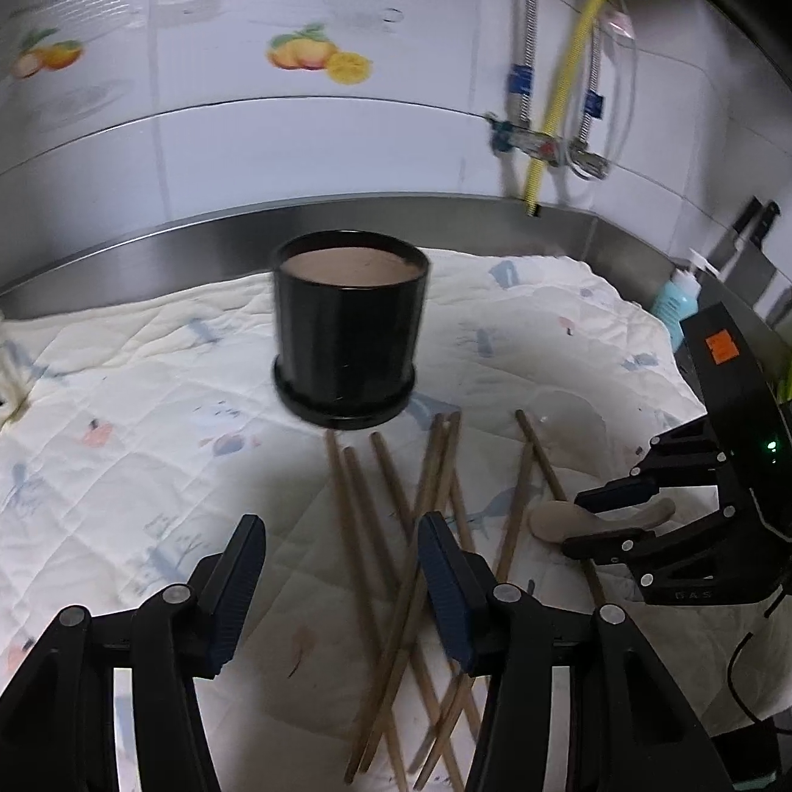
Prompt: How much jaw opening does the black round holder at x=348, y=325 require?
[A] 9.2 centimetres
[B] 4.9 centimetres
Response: [A] 9.2 centimetres

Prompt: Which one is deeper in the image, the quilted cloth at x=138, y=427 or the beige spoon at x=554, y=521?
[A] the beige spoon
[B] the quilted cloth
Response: [B] the quilted cloth

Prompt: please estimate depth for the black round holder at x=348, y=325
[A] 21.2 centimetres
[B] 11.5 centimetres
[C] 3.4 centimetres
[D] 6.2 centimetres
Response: [A] 21.2 centimetres

